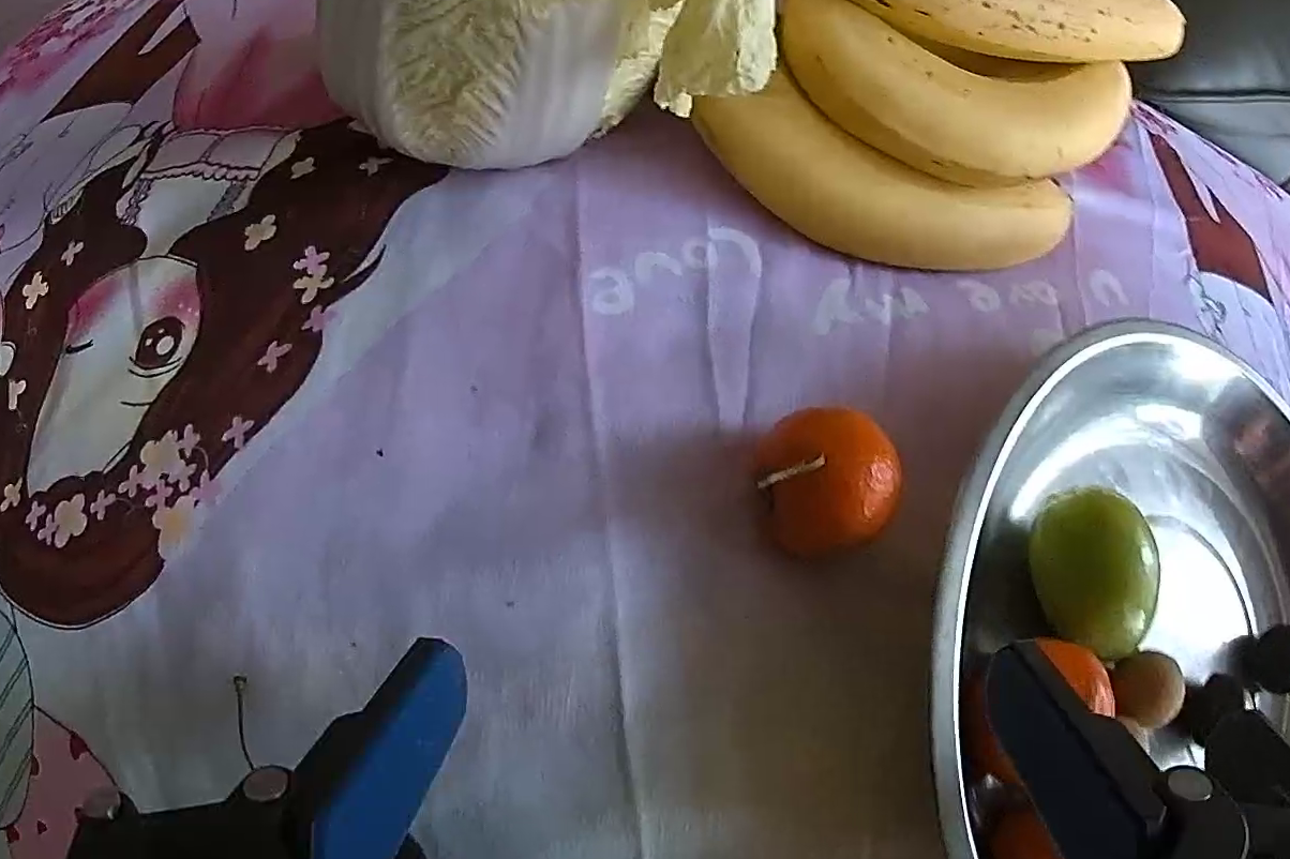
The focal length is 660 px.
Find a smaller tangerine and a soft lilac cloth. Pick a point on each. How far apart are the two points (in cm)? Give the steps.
Smaller tangerine: at (829, 478), depth ≈ 14.8 cm
Soft lilac cloth: at (287, 401), depth ≈ 15.2 cm
Difference across the image ≈ 14.5 cm
Depth difference = 15.2 - 14.8 = 0.4 cm
Total distance = √(difference across the image² + depth difference²) = √(14.5² + 0.4²) = 14.5 cm
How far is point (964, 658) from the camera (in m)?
0.161
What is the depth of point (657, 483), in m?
0.166
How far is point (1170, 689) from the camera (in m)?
0.154
